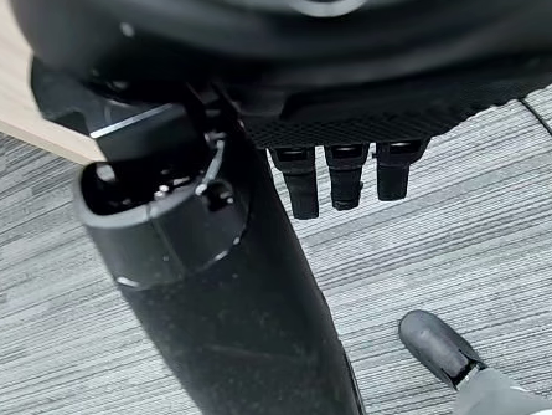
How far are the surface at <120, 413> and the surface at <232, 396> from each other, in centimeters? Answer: around 78.1 centimeters
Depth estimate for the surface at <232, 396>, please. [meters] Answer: around 0.070 meters
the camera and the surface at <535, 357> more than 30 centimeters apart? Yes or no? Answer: yes
